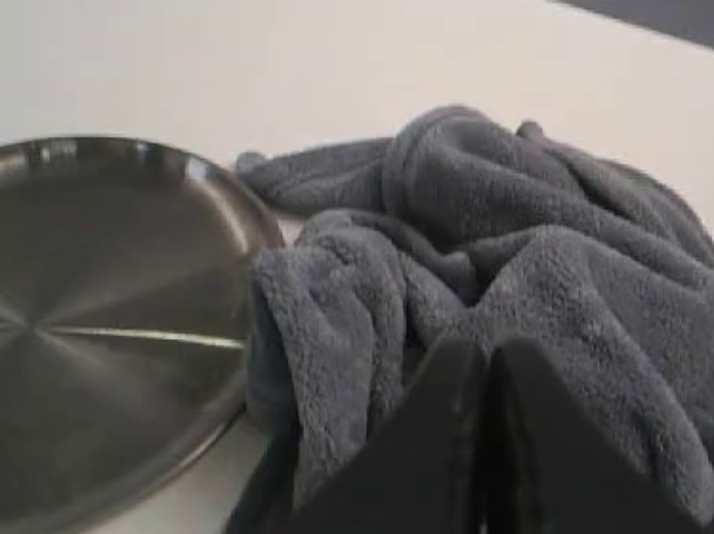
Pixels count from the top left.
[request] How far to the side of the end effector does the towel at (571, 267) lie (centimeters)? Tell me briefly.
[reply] About 4.4 cm to the right.
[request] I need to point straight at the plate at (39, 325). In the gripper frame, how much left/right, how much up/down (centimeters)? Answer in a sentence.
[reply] Go 22.4 cm to the left and 16.4 cm down.
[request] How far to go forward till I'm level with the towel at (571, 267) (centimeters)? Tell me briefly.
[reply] The towel at (571, 267): 27.1 cm.
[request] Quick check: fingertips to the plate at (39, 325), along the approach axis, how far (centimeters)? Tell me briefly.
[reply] About 33.8 cm, forward only.
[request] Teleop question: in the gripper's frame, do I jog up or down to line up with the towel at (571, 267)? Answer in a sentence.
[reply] Move down.
